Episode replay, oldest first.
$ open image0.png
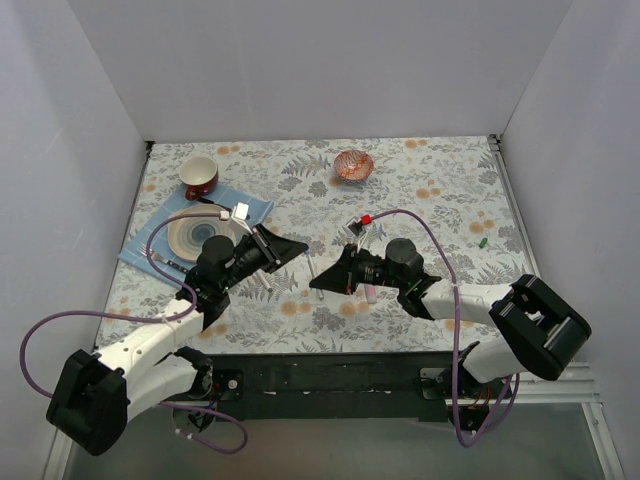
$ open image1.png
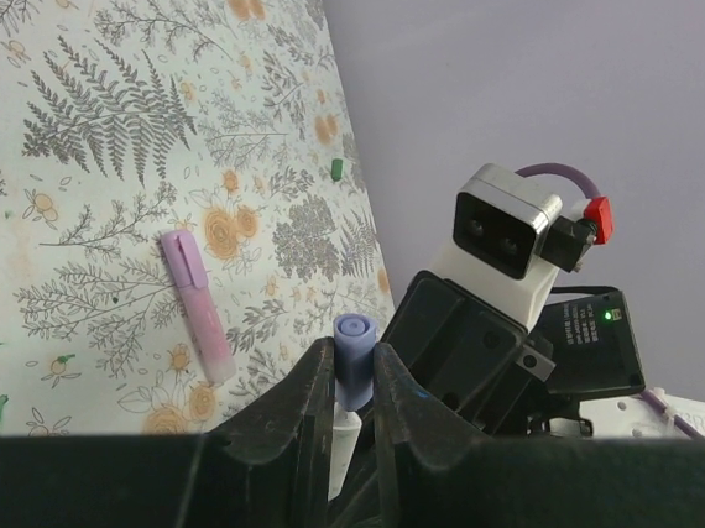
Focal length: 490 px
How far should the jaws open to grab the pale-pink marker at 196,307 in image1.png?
2.1 centimetres
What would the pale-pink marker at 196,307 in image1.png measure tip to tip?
11.9 centimetres
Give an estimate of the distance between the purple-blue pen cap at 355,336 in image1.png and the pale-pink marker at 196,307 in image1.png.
25.1 centimetres
